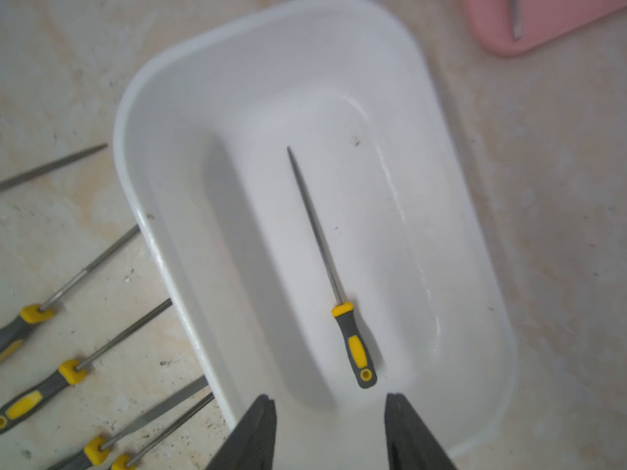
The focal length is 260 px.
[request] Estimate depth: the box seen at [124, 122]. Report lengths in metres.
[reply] 0.14 metres.
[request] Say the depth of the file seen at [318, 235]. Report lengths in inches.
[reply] 8 inches.
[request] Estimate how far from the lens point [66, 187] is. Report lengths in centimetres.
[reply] 20 centimetres.
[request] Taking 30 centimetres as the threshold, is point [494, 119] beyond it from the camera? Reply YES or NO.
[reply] NO.
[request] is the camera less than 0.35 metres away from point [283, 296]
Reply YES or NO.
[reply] YES.
